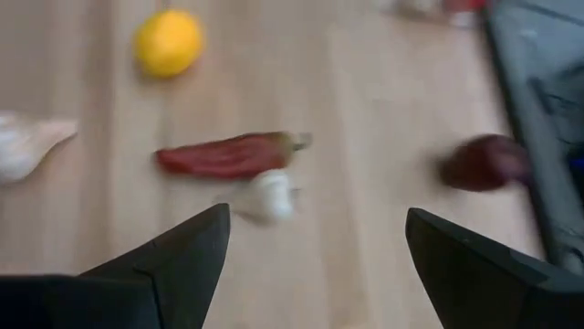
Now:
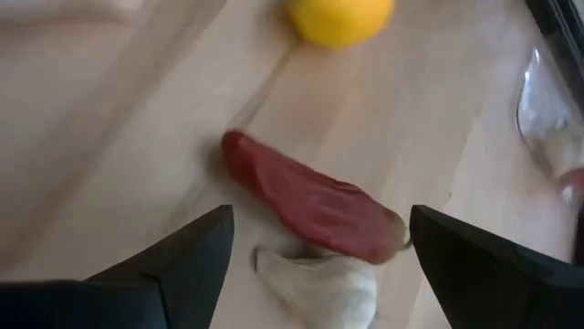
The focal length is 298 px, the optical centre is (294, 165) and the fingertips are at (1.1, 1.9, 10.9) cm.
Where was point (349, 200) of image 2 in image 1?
[242, 144]
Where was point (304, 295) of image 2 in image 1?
[250, 203]
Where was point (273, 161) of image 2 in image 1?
[186, 152]
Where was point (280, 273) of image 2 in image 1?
[234, 200]
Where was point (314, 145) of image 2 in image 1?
[216, 127]
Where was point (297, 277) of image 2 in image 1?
[244, 197]
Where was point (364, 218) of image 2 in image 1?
[256, 148]
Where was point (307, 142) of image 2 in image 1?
[210, 128]
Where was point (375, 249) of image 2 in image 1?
[274, 159]
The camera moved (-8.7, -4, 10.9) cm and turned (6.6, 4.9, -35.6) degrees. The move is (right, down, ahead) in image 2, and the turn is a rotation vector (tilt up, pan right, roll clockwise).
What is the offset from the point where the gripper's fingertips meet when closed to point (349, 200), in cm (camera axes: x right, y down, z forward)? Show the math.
In image 1: (242, 144)
Lens distortion: small
With the camera's turn undone = (242, 144) rotated by (-6.6, -4.9, 35.6) degrees = (229, 142)
Shift in x = 229 - 349 = -120 px
Pixels from centre = 229 - 294 = -65 px
Depth = (focal length · move right - pixels from centre · move ahead) / shift = (298 · (-8.7) - (-65) · 10.9) / (-120) = (-2592.6 - (-708.5)) / (-120) = -1884.1 / (-120) = 15.7 cm
Right of the camera = (x - centre x) · depth / focal length = (349 - 294) · 15.7 / 298 = 2.9 cm
Down from the camera = (y - centre y) · depth / focal length = (200 - 165) · 15.7 / 298 = 1.8 cm
Offset = (right, down, depth) - fingertips = (2.9, 1.8, 15.7) - (1.1, 1.9, 10.9) = (1.8, -0.1, 4.8) cm
Would the fingertips close on that exact spot? no
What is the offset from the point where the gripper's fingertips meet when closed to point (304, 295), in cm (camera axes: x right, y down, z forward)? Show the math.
In image 1: (250, 203)
Lens distortion: small
With the camera's turn undone = (250, 203) rotated by (-6.6, -4.9, 35.6) degrees = (199, 195)
Shift in x = 199 - 304 = -105 px
Pixels from centre = 199 - 294 = -95 px
Depth = (focal length · move right - pixels from centre · move ahead) / shift = (298 · (-8.7) - (-95) · 10.9) / (-105) = (-2592.6 - (-1035.5)) / (-105) = -1557.1 / (-105) = 14.8 cm
Right of the camera = (x - centre x) · depth / focal length = (304 - 294) · 14.8 / 298 = 0.5 cm
Down from the camera = (y - centre y) · depth / focal length = (295 - 165) · 14.8 / 298 = 6.5 cm
Offset = (right, down, depth) - fingertips = (0.5, 6.5, 14.8) - (1.1, 1.9, 10.9) = (-0.6, 4.6, 3.9) cm
Would the fingertips close on that exact spot? no
